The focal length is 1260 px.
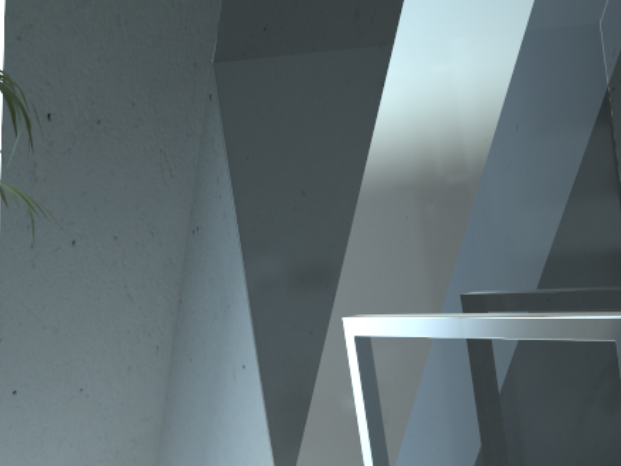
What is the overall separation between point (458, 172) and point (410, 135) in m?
0.13

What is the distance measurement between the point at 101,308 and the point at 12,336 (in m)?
0.21

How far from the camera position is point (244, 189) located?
8.27ft

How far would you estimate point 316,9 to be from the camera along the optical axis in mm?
2194

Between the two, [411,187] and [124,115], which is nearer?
[411,187]

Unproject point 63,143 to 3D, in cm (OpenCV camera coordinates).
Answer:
(-49, -18, 250)

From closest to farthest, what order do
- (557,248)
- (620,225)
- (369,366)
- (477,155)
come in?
(620,225) → (557,248) → (477,155) → (369,366)

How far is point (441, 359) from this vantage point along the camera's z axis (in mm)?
2011

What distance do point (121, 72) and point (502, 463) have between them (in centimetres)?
109

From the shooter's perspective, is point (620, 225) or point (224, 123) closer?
point (620, 225)

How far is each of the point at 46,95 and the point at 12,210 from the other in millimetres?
261

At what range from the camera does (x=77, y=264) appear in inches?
106

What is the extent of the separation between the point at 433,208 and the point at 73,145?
2.83 ft

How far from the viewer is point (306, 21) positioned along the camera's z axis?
7.30 feet

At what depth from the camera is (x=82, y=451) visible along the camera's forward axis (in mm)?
3012

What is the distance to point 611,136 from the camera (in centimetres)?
163

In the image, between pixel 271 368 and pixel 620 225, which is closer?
pixel 620 225

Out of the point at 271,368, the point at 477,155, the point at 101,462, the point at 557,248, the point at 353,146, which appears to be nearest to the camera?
the point at 557,248

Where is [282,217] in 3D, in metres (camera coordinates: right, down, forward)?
(-0.05, -0.03, 2.40)

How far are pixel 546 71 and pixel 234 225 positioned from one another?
3.28 ft

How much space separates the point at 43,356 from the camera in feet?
9.12

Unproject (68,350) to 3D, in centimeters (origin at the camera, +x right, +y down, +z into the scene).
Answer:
(-55, 27, 281)

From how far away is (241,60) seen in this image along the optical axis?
8.06 feet
